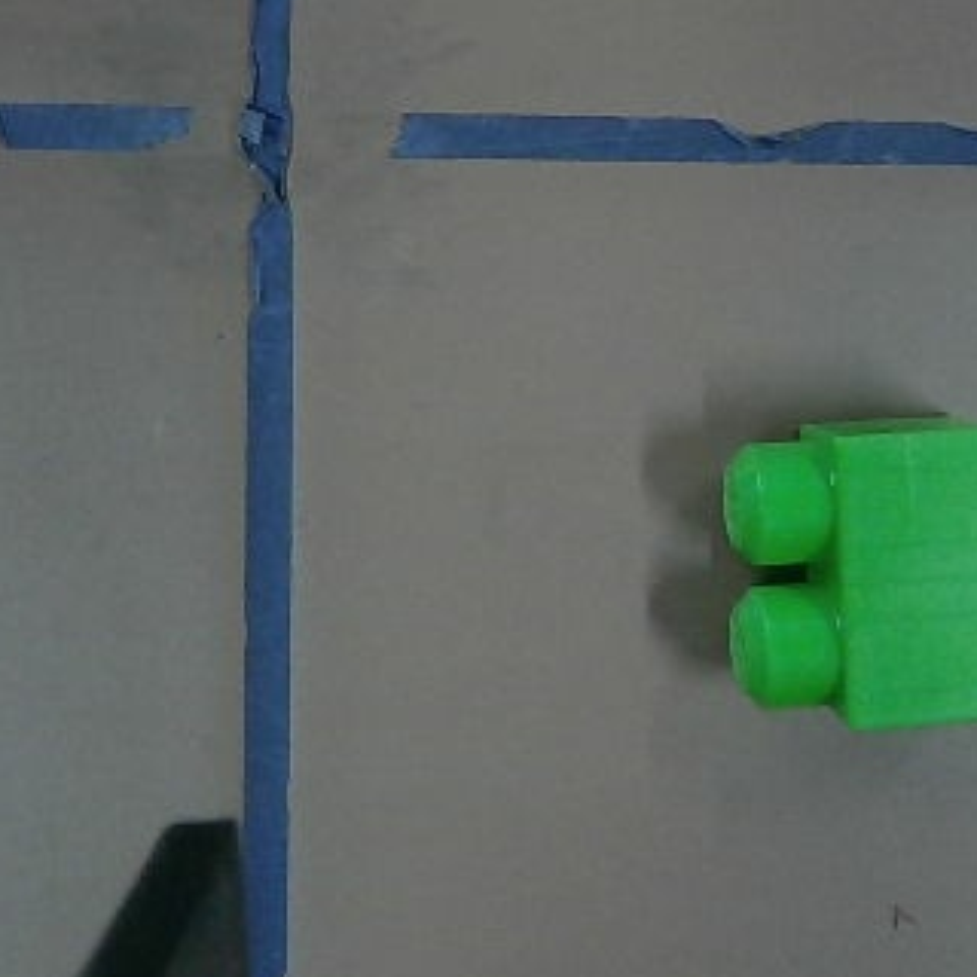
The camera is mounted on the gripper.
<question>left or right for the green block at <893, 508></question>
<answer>right</answer>
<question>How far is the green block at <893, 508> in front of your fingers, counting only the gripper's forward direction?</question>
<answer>~5 inches</answer>
